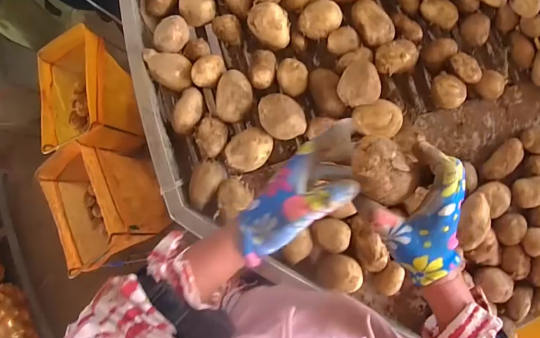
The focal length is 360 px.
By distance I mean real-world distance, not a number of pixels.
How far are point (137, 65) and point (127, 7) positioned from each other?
0.116 meters

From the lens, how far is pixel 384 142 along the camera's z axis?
311mm

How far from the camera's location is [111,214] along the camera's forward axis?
2.632 feet

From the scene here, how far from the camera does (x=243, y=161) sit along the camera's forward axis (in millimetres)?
518

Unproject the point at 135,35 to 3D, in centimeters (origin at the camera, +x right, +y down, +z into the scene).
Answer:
(-22.6, -21.4, 53.3)

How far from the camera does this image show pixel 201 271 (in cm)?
33.0

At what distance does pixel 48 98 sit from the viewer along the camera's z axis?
0.868 meters

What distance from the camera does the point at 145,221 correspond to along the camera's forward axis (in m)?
1.063

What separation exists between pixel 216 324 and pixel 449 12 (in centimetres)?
54.1

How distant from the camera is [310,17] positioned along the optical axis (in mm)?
506

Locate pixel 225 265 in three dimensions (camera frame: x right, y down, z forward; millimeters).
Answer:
(-44, 91, 334)

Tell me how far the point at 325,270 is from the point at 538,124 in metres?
0.450

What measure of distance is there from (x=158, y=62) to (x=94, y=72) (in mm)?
411

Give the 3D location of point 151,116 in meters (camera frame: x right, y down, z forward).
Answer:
(-0.184, -0.079, 0.528)

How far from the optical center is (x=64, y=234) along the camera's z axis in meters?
0.852

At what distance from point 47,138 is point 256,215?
771 mm

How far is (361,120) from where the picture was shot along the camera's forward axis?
0.491m
